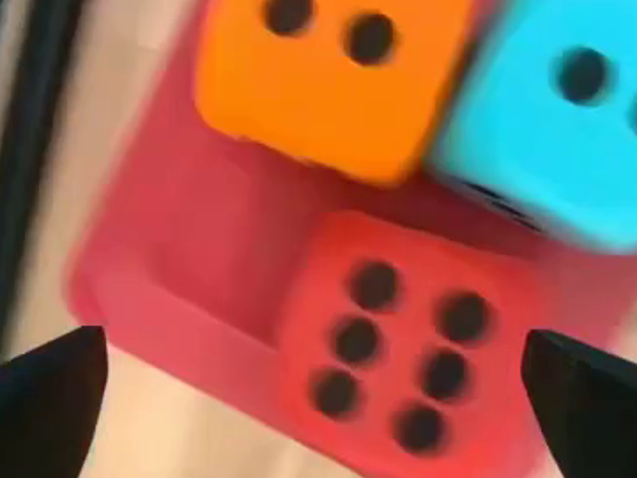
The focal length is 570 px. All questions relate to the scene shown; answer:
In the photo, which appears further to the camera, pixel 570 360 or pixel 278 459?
pixel 278 459

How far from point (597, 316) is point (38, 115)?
0.952 feet

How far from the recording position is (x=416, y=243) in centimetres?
18.9

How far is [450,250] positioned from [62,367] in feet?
0.434

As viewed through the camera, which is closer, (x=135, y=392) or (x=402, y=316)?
(x=402, y=316)

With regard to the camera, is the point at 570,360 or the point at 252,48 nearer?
the point at 570,360

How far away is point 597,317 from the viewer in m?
0.276

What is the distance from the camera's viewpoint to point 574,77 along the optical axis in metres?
0.186

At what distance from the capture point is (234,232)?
0.936ft

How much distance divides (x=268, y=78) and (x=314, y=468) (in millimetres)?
220

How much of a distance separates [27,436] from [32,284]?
25.3 cm

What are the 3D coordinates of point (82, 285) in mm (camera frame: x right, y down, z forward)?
(-115, 23, 268)

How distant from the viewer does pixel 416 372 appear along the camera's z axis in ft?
0.604

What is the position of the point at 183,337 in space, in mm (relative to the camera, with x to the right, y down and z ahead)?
(-66, 48, 274)

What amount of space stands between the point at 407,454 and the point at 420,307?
0.161 ft

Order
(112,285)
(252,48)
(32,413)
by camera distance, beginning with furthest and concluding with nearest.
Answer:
(112,285) → (252,48) → (32,413)

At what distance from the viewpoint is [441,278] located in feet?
0.599

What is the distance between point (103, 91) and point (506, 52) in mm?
212

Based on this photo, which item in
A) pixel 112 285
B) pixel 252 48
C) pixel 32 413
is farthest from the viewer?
pixel 112 285

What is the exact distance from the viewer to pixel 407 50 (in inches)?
7.24

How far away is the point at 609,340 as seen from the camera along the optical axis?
11.04 inches

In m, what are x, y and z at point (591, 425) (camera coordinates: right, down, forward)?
(0.041, 0.029, 0.091)

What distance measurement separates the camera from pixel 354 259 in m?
0.191
